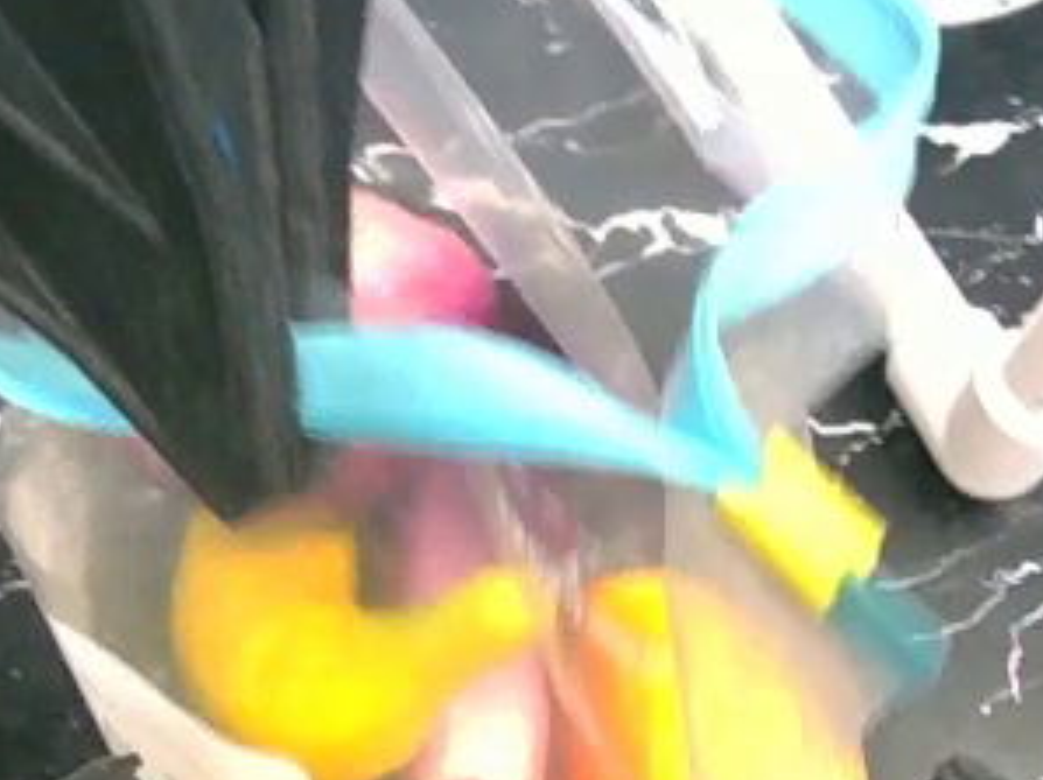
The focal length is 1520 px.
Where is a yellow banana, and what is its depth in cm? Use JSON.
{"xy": [327, 673], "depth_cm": 23.0}
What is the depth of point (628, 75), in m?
0.47
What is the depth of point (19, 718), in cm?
38.3
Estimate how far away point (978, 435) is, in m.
0.39
